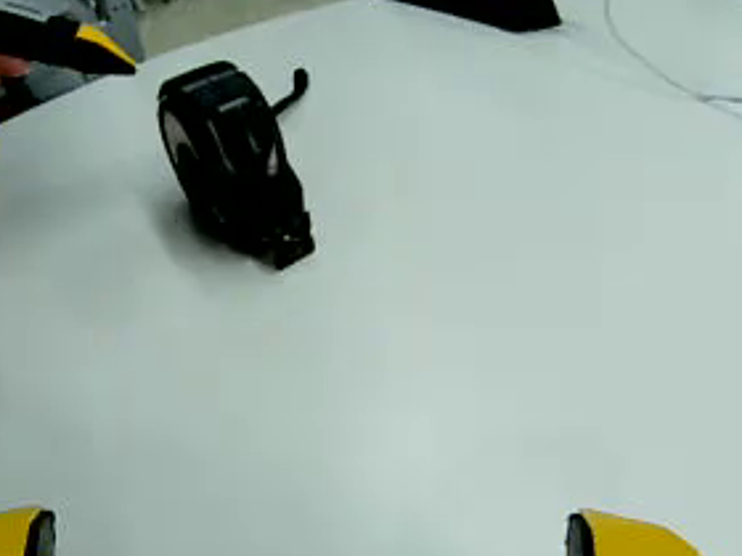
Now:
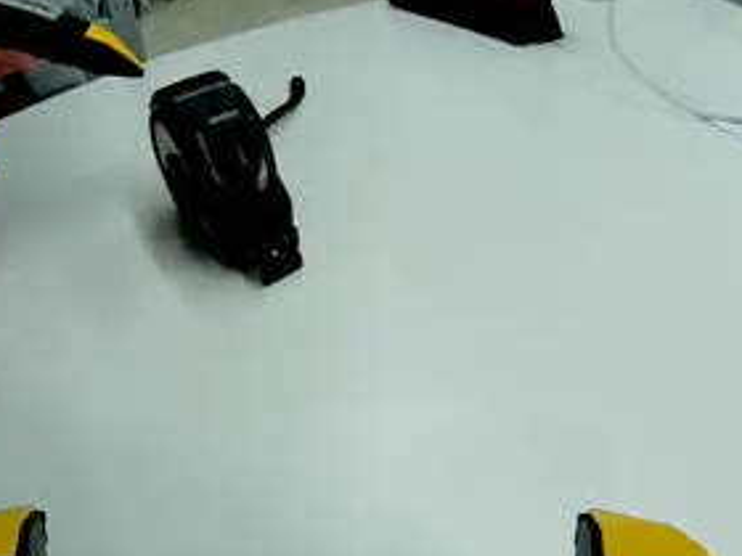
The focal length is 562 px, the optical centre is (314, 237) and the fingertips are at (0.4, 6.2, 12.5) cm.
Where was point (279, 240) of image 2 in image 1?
[291, 224]
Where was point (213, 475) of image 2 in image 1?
[230, 462]
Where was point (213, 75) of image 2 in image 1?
[220, 65]
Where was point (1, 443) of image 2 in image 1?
[14, 441]
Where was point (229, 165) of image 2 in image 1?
[239, 152]
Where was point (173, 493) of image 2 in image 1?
[190, 483]
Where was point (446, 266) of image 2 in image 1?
[455, 248]
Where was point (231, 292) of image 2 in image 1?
[243, 279]
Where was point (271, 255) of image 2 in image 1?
[283, 239]
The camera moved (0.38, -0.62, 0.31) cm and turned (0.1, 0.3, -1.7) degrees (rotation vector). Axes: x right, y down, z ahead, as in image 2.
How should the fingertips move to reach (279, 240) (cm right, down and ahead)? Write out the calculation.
Same point in image 1: (291, 224)
Lens distortion: too large to triangulate
Estimated depth ~ 27.3 cm
Right of the camera = (x - centre x) * depth / focal length = (279 - 314) * 27.3 / 562 = -1.7 cm
Down from the camera = (y - centre y) * depth / focal length = (240 - 237) * 27.3 / 562 = 0.1 cm
Offset = (right, down, depth) - fingertips = (-1.7, 0.1, 27.3) - (0.4, 6.2, 12.5) = (-2.1, -6.1, 14.8) cm
Between the fingers? no
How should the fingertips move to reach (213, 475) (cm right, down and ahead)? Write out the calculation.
Same point in image 1: (230, 462)
Lens distortion: too large to triangulate
Estimated depth ~ 19.3 cm
Right of the camera ~ -3.7 cm
Down from the camera ~ 8.8 cm
Offset = (right, down, depth) - fingertips = (-3.7, 8.8, 19.3) - (0.4, 6.2, 12.5) = (-4.1, 2.6, 6.8) cm
Between the fingers? no
